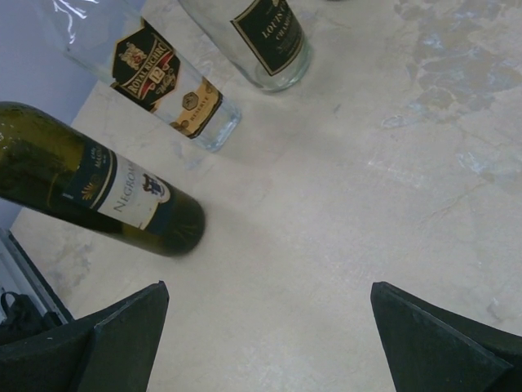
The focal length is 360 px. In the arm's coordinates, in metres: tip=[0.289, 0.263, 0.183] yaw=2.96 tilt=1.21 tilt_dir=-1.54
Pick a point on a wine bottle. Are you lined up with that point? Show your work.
Wine bottle: at (252, 28)
Where the gripper would land if it went straight down: (373, 320)
Gap right in the image ≈ -0.054 m
Gap up in the image ≈ 0.247 m
Image right, in the arm's axes = (cos(yaw), sin(yaw)) = (cos(2.96), sin(2.96)) = (-0.984, 0.181)
Image up, in the arm's axes = (-sin(yaw), cos(yaw)) = (-0.181, -0.984)
Move = gap right × image right + gap up × image up = -0.054 × (-0.984, 0.181) + 0.247 × (-0.181, -0.984) = (0.008, -0.253) m
Goal = tip + move = (0.289, 0.263) + (0.008, -0.253) = (0.297, 0.010) m
Distance to move = √(0.008² + (-0.253)²) = 0.253 m
Lined up (within 0.02 m)? 0.253 ≥ 0.02, so no
